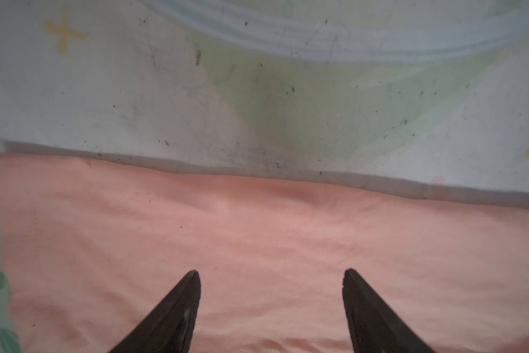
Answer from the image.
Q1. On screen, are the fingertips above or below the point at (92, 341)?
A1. above

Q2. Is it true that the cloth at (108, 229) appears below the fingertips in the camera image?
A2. no

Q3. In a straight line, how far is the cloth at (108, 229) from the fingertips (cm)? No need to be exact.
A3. 12 cm

